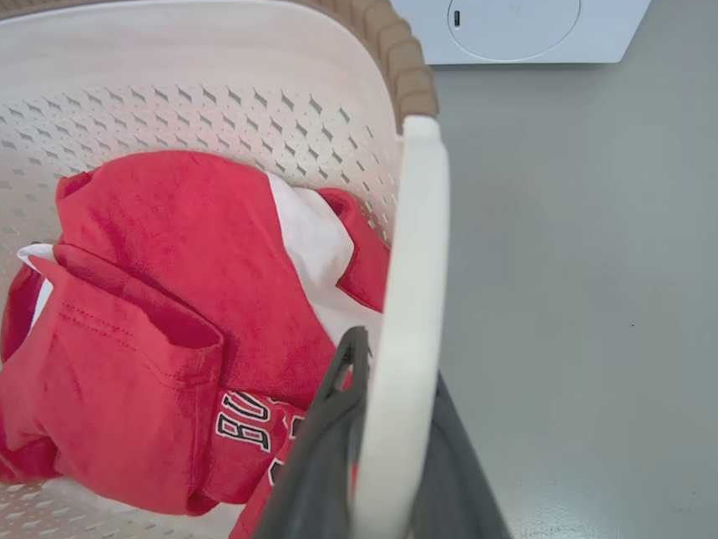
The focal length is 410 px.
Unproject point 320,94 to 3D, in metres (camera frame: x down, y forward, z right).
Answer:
(-0.065, 0.152, -0.014)

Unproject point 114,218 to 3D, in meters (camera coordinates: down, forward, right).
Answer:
(-0.024, 0.194, -0.114)

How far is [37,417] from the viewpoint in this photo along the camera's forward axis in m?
0.194

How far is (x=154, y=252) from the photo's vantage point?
19.1 centimetres

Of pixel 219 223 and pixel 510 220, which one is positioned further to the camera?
pixel 510 220

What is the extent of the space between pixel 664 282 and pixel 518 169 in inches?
6.31

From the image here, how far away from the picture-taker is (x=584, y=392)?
13.52 inches

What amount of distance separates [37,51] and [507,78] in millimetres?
387

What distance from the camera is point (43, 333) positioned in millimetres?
193

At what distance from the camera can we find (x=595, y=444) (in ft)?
1.097

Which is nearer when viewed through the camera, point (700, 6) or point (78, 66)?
point (78, 66)

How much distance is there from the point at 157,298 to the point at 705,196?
1.399ft

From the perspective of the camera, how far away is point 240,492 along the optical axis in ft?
0.560

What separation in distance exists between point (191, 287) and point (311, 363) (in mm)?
65

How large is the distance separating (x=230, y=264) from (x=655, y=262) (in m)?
0.353

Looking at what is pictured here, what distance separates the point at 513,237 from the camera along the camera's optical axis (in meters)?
0.383

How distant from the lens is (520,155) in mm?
392

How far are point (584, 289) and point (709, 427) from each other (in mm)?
143

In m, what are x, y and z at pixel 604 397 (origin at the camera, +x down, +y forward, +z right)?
(0.108, 0.339, 0.208)

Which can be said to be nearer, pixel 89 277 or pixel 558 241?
pixel 89 277

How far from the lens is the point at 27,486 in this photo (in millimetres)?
218
